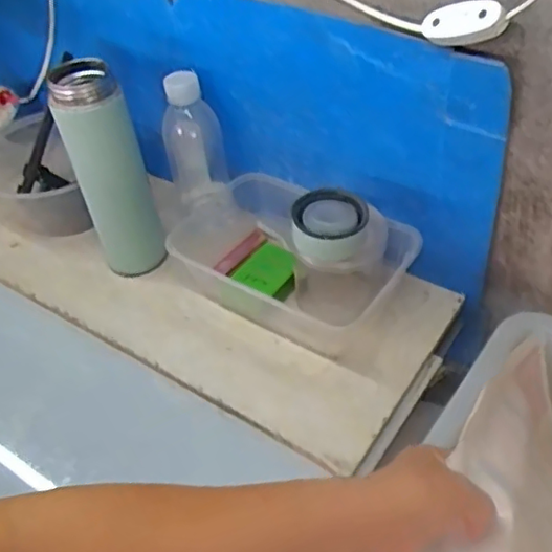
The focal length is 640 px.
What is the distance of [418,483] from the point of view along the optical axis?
1.221ft

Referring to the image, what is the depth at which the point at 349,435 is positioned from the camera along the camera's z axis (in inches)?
20.21

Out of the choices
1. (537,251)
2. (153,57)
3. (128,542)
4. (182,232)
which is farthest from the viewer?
(182,232)

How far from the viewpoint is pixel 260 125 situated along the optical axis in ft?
1.99

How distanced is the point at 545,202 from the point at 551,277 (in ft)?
0.27

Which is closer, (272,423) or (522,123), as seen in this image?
(522,123)

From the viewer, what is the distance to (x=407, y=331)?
22.80 inches

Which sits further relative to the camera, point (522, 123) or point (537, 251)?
point (537, 251)

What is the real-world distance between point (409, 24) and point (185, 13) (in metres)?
0.22

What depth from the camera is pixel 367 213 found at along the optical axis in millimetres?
531

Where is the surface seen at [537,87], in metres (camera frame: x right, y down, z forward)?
(0.176, -0.127, 0.419)

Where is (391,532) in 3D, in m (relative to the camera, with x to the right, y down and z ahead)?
(0.065, 0.143, 0.356)

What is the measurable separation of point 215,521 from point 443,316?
1.037 feet

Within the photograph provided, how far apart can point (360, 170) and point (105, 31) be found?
299mm

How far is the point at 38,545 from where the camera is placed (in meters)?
0.31

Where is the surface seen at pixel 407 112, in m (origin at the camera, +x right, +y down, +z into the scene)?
(0.105, -0.130, 0.499)

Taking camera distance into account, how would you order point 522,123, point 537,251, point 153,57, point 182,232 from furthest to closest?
point 182,232 → point 153,57 → point 537,251 → point 522,123

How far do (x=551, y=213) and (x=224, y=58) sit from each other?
1.041 ft

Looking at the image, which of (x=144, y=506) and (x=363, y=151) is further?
(x=363, y=151)

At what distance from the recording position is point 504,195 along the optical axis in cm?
49.4

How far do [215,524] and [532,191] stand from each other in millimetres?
328

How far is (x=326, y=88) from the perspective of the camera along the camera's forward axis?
1.734ft

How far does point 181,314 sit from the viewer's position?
2.045 ft
